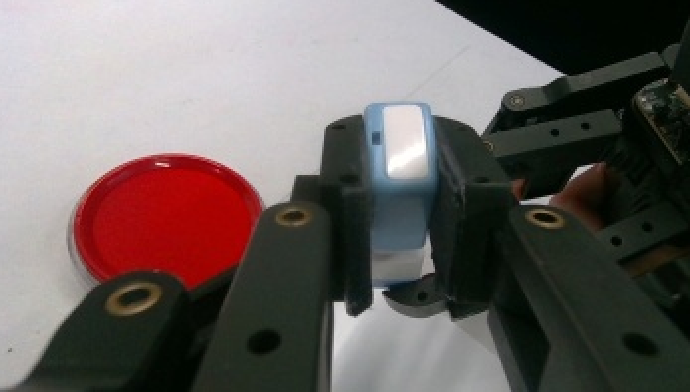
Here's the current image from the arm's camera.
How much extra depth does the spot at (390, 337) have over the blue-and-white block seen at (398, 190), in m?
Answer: 0.101
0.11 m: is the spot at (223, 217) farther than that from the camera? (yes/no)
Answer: yes
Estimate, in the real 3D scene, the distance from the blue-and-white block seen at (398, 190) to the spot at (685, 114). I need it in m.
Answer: 0.101
